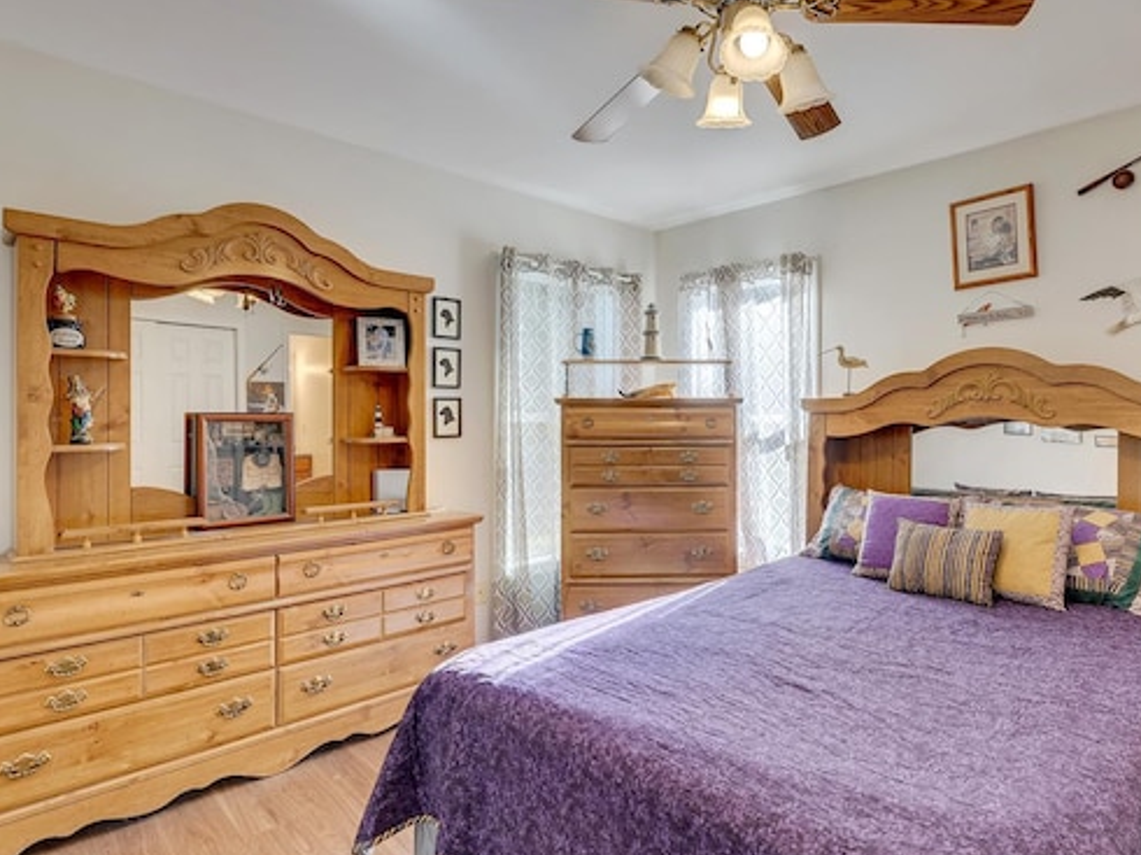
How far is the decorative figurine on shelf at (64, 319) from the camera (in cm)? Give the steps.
Edges: (56, 281), (69, 349)
True size ≈ 23.5 cm
Apparent size = √((69 - 56)² + (349 - 281)²) = 69 px
Focal length ≈ 670 px
Depth = focal length · true size / apparent size = 670 · 23.5 / 69 = 228.2 cm
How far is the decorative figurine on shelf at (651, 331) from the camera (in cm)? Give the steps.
Edges: (648, 303), (651, 361)
True size ≈ 31.2 cm
Apparent size = √((651 - 648)² + (361 - 303)²) = 58 px
Depth = focal length · true size / apparent size = 670 · 31.2 / 58 = 360.4 cm
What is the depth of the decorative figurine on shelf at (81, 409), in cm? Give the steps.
Edges: (80, 376), (80, 445)
True size ≈ 24.0 cm
Apparent size = 445 - 376 = 69 px
Depth = focal length · true size / apparent size = 670 · 24.0 / 69 = 233.0 cm
